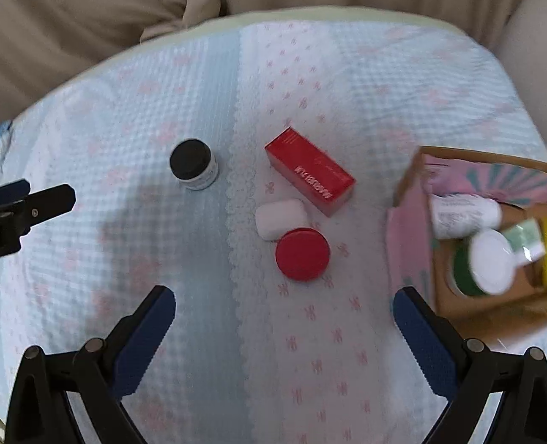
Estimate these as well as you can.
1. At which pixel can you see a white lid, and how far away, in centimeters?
490,265, 18 centimetres
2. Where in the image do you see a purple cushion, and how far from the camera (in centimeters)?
not in view
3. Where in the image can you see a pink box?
408,239
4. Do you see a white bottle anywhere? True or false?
true
